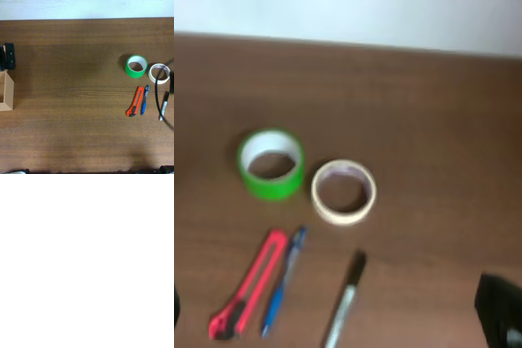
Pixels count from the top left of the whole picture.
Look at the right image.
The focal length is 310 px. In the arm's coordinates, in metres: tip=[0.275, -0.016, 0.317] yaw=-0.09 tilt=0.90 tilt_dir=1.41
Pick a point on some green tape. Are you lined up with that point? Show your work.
Green tape: at (272, 164)
Going straight down, the gripper lands at: (305, 320)
Error right in the image ≈ -0.060 m
Error up in the image ≈ 0.218 m
Image right, in the arm's axes = (cos(yaw), sin(yaw)) = (cos(-0.09), sin(-0.09)) = (0.996, -0.090)
Image up, in the arm's axes = (-sin(yaw), cos(yaw)) = (0.090, 0.996)
Move = error right × image right + error up × image up = -0.060 × (0.996, -0.090) + 0.218 × (0.090, 0.996) = (-0.040, 0.223) m
New position = tip + move = (0.275, -0.016) + (-0.040, 0.223) = (0.235, 0.207) m
Distance to move = √((-0.040)² + 0.223²) = 0.227 m
Lined up (within 0.02 m)? 0.227 ≥ 0.02, so no
